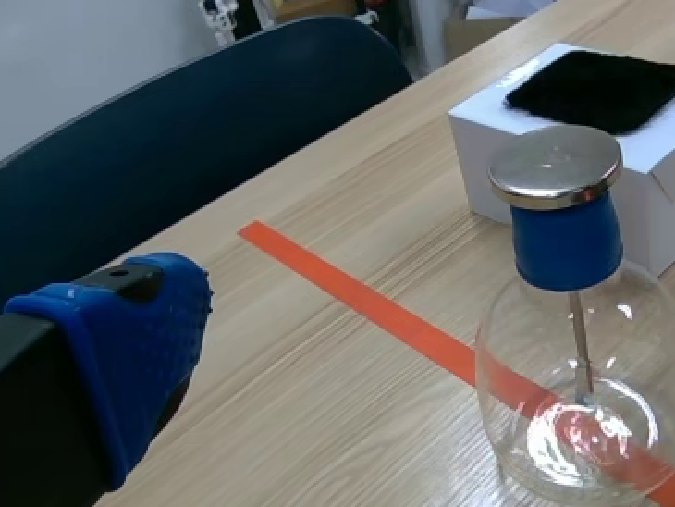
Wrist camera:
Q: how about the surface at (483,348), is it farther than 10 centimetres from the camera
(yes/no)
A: Yes.
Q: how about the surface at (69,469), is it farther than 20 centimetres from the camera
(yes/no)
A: No.
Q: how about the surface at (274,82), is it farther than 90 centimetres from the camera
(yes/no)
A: No.
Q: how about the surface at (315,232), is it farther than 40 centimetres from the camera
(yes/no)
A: Yes.
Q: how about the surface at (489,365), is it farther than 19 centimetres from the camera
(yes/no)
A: Yes.
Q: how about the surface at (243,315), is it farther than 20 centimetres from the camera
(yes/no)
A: Yes.
